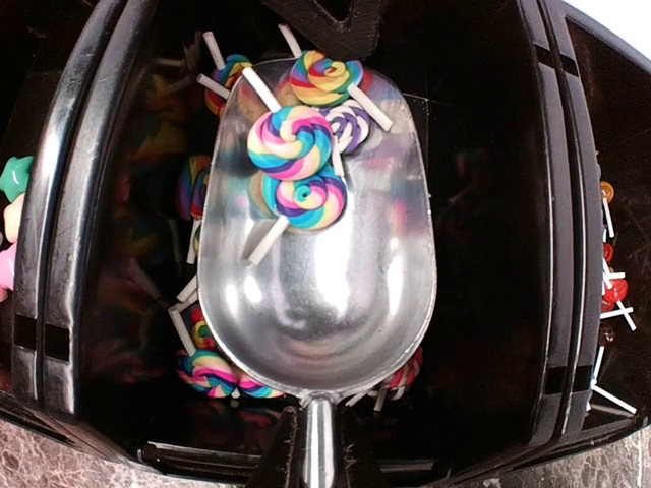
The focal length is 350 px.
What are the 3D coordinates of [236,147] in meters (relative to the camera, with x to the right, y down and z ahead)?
(-0.025, -0.030, 0.104)

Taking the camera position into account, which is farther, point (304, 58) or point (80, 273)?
point (304, 58)

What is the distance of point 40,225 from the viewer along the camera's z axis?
61 mm

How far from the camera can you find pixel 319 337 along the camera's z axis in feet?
0.308

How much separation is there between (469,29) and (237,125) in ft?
0.302

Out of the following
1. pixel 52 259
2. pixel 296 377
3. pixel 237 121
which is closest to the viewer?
pixel 52 259

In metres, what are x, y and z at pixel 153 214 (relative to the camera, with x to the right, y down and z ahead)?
(-0.050, -0.009, 0.099)

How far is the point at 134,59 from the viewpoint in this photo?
70mm

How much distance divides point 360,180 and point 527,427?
0.289ft

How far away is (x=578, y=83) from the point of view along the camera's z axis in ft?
0.246

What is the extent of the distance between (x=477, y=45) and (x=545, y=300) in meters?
0.092

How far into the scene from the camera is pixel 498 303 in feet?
0.307

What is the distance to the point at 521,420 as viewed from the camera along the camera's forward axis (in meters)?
0.073

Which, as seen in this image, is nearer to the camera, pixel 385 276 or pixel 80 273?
pixel 80 273

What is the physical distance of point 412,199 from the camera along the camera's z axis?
0.101 m

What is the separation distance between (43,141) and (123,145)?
0.82 inches

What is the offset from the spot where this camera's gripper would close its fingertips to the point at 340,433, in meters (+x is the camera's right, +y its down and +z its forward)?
(0.005, -0.007, -0.019)

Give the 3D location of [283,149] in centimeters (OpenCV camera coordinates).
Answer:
(-0.9, -2.7, 9.8)

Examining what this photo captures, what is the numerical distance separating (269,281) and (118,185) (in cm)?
4.9

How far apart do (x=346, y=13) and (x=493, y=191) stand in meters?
0.074

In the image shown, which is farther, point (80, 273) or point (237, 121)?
point (237, 121)

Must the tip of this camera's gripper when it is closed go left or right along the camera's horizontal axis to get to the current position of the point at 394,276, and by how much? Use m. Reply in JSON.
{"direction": "right", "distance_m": 0.022}

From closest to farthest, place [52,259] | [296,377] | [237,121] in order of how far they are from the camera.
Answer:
[52,259], [296,377], [237,121]

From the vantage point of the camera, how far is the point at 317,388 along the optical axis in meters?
0.080

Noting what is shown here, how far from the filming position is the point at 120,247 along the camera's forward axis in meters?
0.079

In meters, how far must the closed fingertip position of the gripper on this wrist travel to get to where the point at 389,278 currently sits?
0.047

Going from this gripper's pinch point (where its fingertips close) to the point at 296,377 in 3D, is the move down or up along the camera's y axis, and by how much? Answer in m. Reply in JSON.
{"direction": "up", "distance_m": 0.019}
